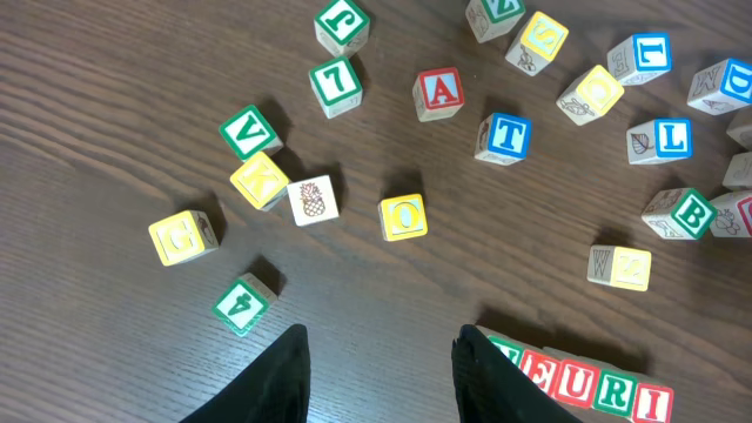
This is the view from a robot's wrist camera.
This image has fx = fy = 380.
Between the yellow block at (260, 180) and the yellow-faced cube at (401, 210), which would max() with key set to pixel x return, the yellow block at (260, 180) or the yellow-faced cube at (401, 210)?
the yellow-faced cube
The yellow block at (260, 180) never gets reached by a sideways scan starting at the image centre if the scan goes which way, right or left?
right
